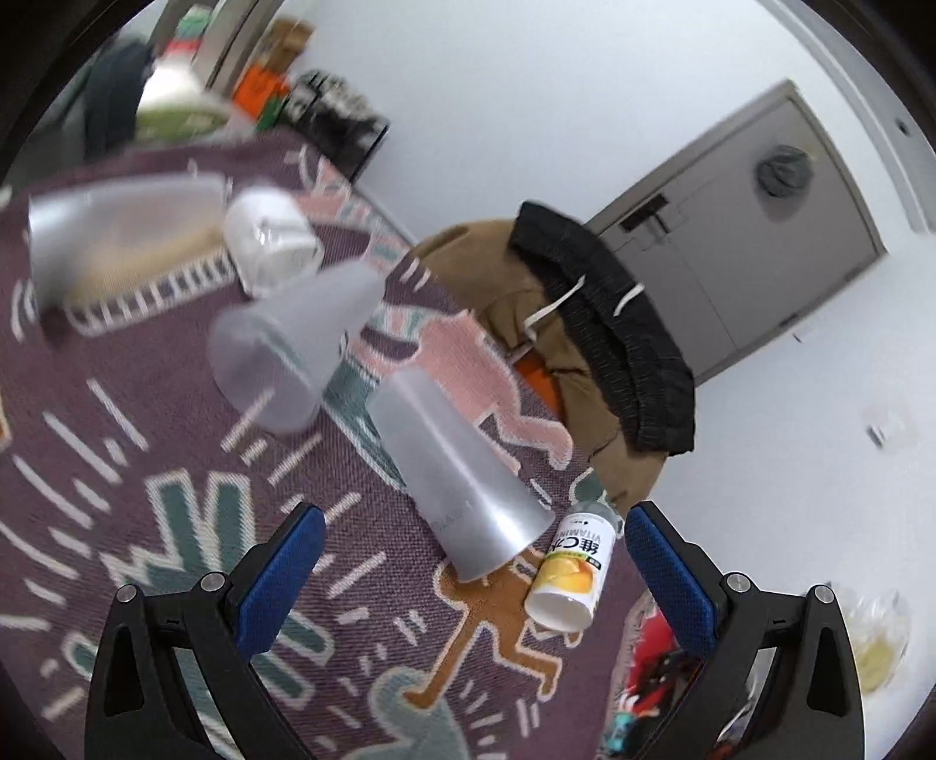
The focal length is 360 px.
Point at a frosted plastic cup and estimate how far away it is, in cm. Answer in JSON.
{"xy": [479, 510], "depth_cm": 22.1}
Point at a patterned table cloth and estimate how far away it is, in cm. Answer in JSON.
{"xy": [378, 681], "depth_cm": 17.5}
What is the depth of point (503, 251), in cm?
52.9
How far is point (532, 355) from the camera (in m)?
0.591
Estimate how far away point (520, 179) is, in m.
1.320
